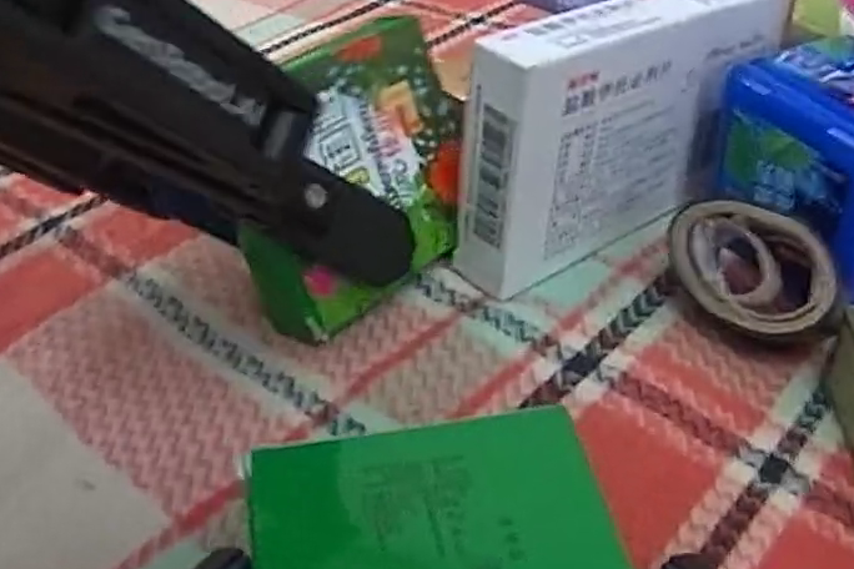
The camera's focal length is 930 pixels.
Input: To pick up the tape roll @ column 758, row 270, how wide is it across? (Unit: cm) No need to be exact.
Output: About 3 cm across.
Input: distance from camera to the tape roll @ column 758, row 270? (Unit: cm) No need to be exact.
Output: It's about 22 cm away.
